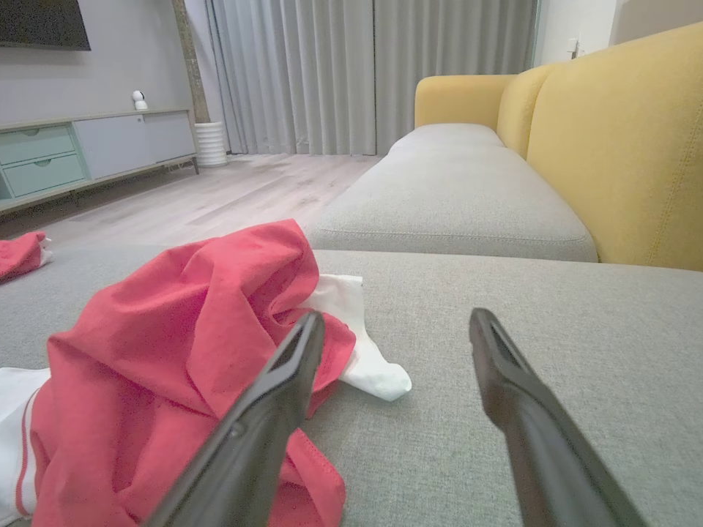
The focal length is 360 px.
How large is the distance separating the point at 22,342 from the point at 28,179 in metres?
2.181

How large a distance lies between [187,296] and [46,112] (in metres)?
2.968

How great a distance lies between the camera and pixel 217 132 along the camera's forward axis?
3.532 m

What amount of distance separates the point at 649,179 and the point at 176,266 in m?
0.645

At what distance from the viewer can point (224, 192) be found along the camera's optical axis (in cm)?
258.9

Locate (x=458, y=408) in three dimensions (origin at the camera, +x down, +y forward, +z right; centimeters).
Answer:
(9.2, 21.8, 6.8)

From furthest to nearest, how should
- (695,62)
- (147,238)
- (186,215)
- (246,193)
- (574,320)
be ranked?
(246,193), (186,215), (147,238), (695,62), (574,320)

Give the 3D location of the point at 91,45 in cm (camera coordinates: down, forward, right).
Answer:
(-147.0, 265.4, -174.7)

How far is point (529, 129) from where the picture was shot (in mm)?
1533

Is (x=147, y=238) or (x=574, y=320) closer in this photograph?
(x=574, y=320)

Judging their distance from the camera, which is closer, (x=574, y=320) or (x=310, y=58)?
(x=574, y=320)

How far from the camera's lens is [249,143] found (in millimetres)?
4274

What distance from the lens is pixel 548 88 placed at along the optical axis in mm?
1249

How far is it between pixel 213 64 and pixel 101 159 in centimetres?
204.8

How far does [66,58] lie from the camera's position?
2496 mm

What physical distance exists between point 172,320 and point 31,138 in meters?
2.433

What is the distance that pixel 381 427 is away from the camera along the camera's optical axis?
0.212 m

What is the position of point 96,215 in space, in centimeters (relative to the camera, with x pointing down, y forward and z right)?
(-27.0, 223.1, -145.7)

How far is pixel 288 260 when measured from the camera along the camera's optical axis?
235 millimetres

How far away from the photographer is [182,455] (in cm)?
16.7

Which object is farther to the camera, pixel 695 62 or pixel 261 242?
pixel 695 62

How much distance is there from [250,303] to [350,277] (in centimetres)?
8.7

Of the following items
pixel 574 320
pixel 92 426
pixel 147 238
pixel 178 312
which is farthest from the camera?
pixel 147 238
